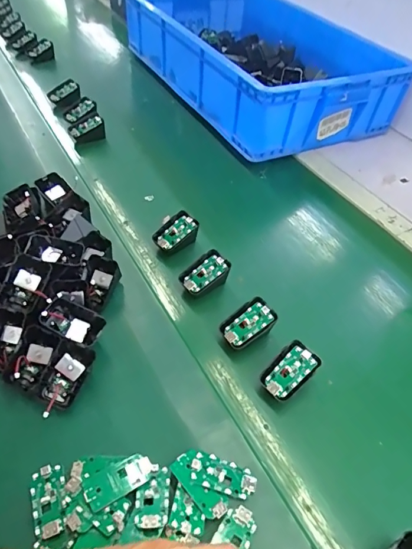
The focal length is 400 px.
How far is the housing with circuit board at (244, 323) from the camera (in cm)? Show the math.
Endpoints: (225, 341), (270, 307)
True span: about 7.1 cm
Apparent span = sqrt((270 - 225)^2 + (341 - 307)^2) = 56 px
Distance from the camera = focal length * true span / apparent span = 400 * 7.1 / 56 = 50.7 cm
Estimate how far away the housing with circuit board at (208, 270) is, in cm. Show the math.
Endpoints: (186, 291), (225, 258)
True span: about 7.2 cm
Apparent span = sqrt((225 - 186)^2 + (291 - 258)^2) = 51 px
Distance from the camera = focal length * true span / apparent span = 400 * 7.2 / 51 = 56.5 cm
